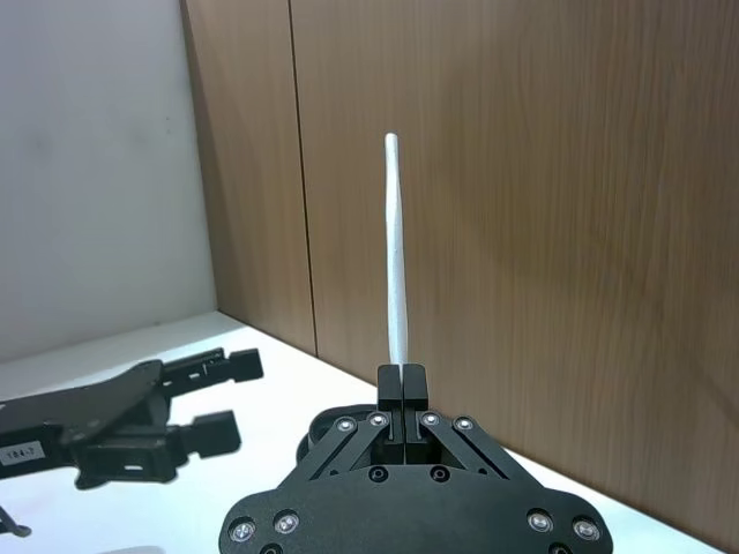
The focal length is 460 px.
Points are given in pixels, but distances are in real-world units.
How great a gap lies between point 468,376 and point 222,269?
1.951 ft

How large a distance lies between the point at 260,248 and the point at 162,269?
23.9cm

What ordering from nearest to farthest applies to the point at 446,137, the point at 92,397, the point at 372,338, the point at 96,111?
the point at 92,397 < the point at 446,137 < the point at 372,338 < the point at 96,111

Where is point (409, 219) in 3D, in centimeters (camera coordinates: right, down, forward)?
(4.0, -6.1, 48.9)

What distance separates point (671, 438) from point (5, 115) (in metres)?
0.91

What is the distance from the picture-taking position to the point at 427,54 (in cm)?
42.3

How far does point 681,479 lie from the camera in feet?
1.09

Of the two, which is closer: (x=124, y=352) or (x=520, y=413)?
(x=520, y=413)

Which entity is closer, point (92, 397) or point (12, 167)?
point (92, 397)

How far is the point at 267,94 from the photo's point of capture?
2.110 ft

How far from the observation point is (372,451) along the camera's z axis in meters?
0.13

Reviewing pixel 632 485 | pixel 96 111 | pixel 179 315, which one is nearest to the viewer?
pixel 632 485

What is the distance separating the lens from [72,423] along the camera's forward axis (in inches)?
8.38

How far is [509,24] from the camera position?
358 millimetres

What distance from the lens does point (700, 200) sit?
287 mm

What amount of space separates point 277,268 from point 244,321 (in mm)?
198

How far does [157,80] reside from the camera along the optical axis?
789mm

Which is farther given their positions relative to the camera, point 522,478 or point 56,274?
point 56,274

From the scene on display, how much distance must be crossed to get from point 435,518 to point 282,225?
2.057 ft

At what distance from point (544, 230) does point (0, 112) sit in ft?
2.54

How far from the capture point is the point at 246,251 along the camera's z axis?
799 millimetres

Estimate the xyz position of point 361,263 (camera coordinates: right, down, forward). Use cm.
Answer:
(-1.2, -1.6, 56.6)

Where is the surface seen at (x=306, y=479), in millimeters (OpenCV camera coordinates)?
(-16, 51, 113)
